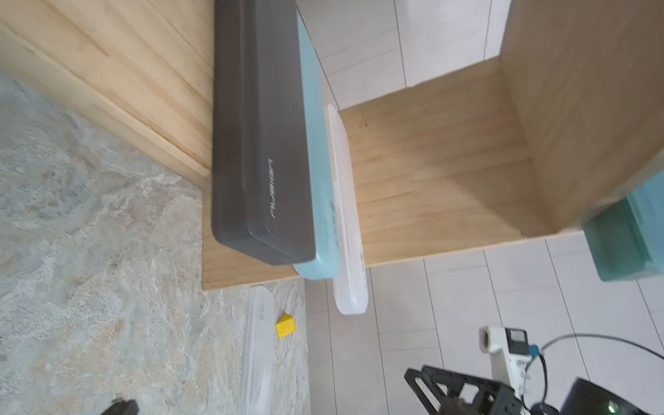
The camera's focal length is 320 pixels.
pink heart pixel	Pink heart not visible
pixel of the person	Not in this picture
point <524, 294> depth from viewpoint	73.5 cm
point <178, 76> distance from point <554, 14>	25.1 cm
